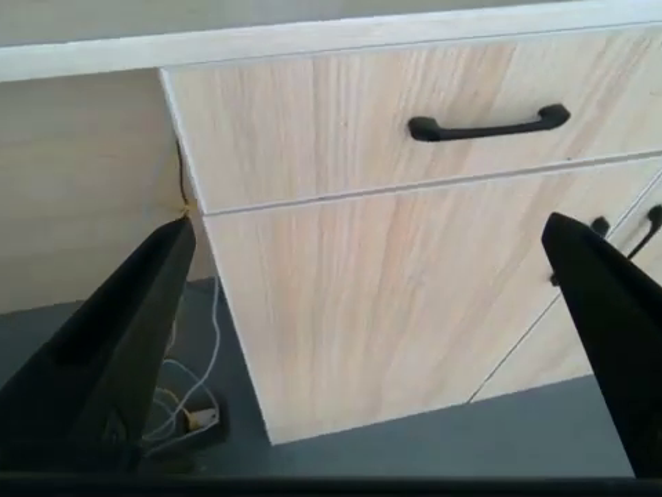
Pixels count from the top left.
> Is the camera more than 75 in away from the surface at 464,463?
Nope.
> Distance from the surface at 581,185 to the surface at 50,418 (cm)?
Around 53.6 cm.
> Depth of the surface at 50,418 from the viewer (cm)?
Around 6.3 cm.
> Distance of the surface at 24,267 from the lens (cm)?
Around 106.3 cm.
